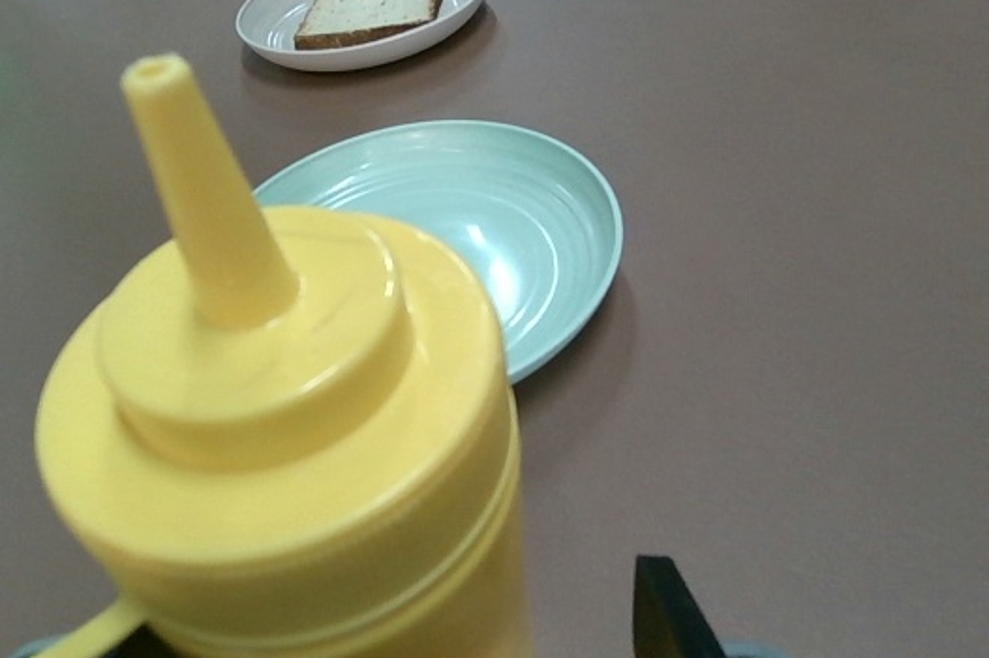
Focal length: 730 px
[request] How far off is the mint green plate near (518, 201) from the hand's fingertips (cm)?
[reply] About 23.8 cm
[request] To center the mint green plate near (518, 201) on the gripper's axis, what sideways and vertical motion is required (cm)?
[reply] Right: 3.5 cm and up: 8.9 cm
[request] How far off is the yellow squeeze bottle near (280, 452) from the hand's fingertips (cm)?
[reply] About 9.8 cm
